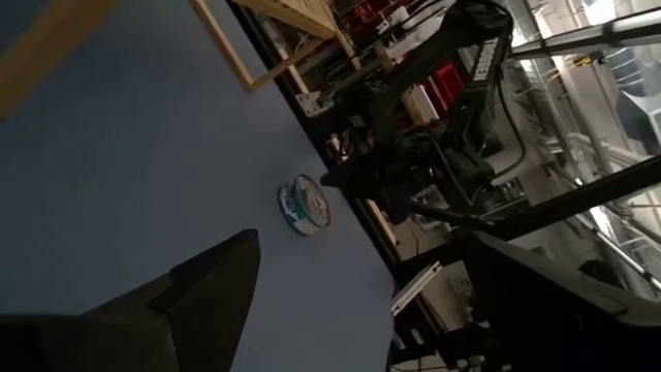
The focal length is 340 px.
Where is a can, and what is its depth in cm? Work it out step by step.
Pixel: (304, 203)
Edges: (292, 182), (317, 232)
Size in the image = sqrt((317 - 292)^2 + (232 - 182)^2) = 56 px
Actual size ≈ 8.0 cm
Distance = focal length * actual size / size in the image = 340 * 8.0 / 56 = 48.6 cm
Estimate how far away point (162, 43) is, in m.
0.41
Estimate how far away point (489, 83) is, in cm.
48.9
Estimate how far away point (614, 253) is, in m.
4.07
